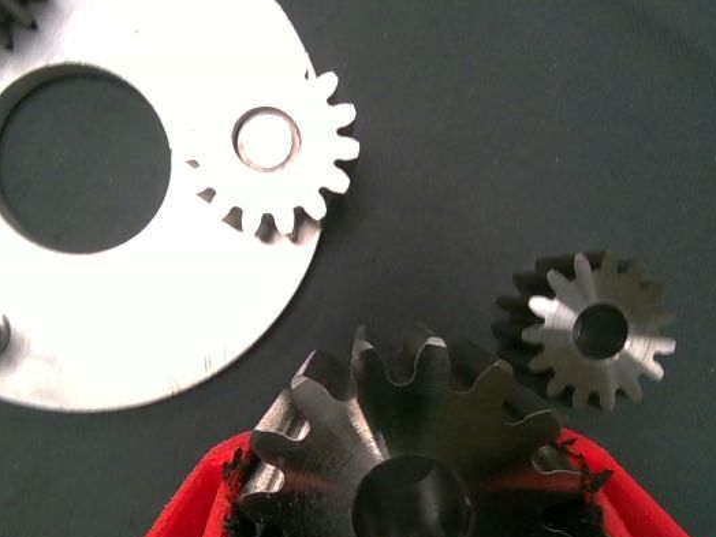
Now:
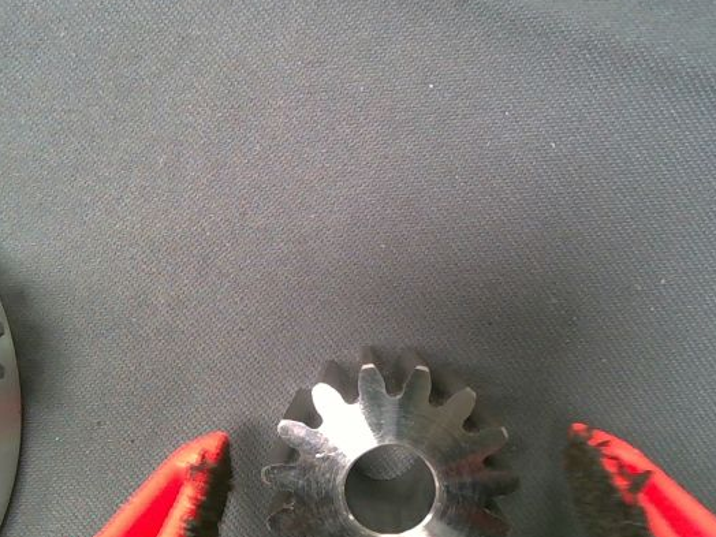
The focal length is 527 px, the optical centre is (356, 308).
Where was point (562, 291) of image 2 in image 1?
[695, 253]
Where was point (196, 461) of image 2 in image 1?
on the gripper
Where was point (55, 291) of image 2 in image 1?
[375, 158]
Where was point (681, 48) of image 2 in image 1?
out of view
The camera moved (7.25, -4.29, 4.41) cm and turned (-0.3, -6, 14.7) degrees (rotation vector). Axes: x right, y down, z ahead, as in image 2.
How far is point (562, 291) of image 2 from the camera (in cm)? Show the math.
In image 1: (695, 253)
Lens distortion: small
Without the rotation = (695, 253) rotated by (0.3, 6, -14.7) degrees = (750, 148)
Parallax in x = 750 - 562 = 188 px
Pixels from centre = 750 - 356 = 394 px
Depth = (focal length * move right - pixels from centre * move ahead) / parallax = (527 * 7.25 - 394 * 4.41) / 188 = (3820.75 - 1737.54) / 188 = 2083.21 / 188 = 11.1 cm
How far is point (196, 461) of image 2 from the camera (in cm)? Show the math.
In image 1: it moves with the camera, so can't triangulate
Depth: about 7.9 cm
